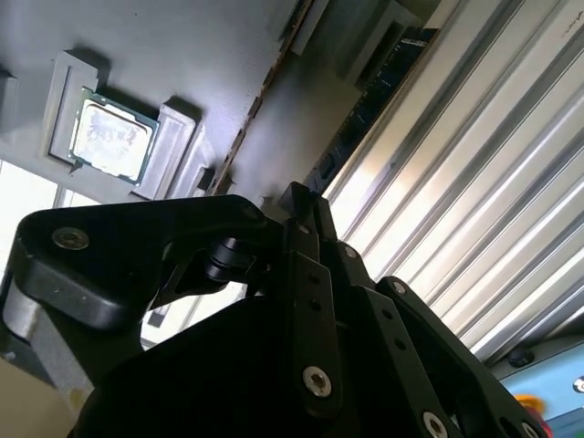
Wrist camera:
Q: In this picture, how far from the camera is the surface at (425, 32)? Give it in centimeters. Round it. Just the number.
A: 13
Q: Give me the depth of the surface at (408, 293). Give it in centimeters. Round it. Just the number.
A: 11
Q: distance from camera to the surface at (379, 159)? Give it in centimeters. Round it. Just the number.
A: 20
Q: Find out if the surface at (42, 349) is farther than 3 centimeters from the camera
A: yep
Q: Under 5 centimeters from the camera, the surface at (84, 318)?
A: nope
